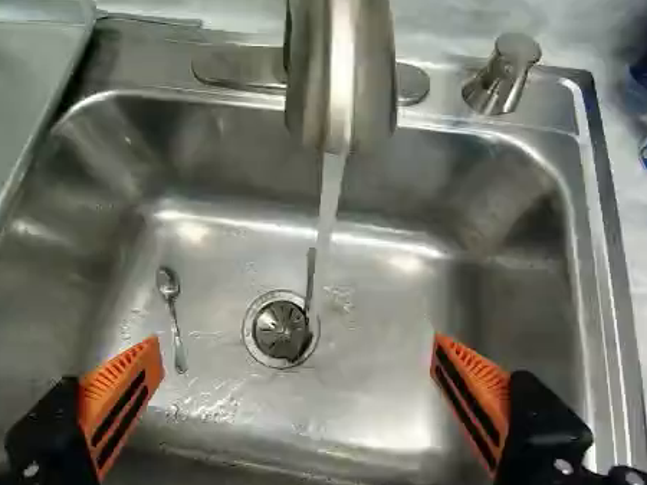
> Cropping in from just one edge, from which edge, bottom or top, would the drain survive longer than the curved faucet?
Top
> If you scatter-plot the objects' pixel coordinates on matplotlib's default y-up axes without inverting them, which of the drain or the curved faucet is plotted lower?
The curved faucet
